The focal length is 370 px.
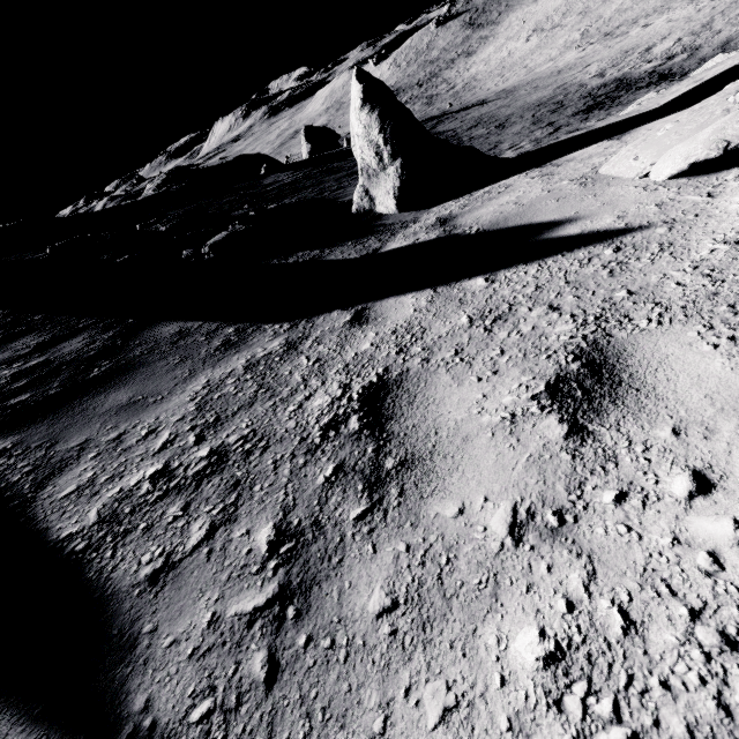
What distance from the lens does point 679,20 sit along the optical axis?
74.4ft

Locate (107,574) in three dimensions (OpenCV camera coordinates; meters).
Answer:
(-1.13, 0.89, 1.60)

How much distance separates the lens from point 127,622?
1.38 meters

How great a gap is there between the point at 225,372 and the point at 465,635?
8.85 feet

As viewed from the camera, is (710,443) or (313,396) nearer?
(710,443)

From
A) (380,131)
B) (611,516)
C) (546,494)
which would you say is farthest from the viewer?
(380,131)

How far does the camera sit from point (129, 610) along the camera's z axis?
1427 mm

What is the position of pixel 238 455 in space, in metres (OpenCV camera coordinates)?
(-0.75, 0.49, 2.11)

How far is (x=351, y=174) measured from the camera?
14633 millimetres

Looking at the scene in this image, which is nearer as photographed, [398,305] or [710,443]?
[710,443]

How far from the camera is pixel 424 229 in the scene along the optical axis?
17.5 ft

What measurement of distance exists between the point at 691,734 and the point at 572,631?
0.25 meters

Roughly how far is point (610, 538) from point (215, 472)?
1814mm

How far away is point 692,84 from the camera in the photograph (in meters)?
7.25

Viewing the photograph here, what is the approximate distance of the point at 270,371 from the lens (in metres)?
2.96

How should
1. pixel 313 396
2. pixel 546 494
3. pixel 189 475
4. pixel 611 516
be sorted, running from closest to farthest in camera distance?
pixel 611 516, pixel 546 494, pixel 189 475, pixel 313 396

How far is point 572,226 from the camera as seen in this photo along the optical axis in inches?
123

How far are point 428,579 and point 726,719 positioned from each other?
27.5 inches

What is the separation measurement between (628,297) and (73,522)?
10.6 feet

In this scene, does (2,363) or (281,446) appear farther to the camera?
(2,363)

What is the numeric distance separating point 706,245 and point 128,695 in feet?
11.0

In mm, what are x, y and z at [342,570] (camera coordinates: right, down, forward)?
(-99, 734, 1347)

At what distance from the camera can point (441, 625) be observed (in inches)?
42.8
